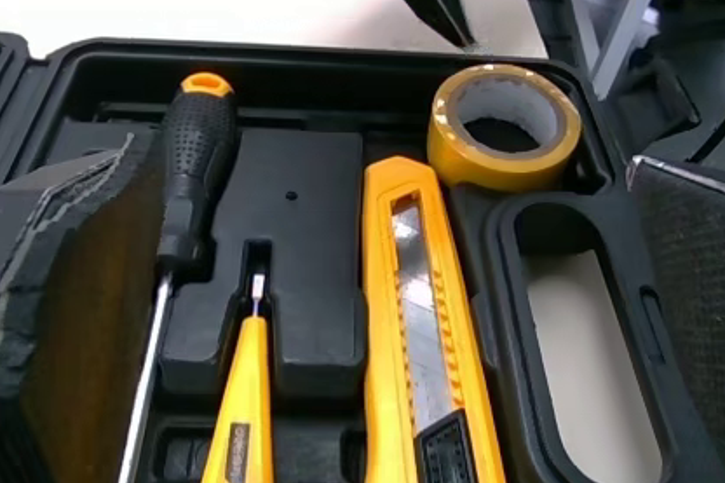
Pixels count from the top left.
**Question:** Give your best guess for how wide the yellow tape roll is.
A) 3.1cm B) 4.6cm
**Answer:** B

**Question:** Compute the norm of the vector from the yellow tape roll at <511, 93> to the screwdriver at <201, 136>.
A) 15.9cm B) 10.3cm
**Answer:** B

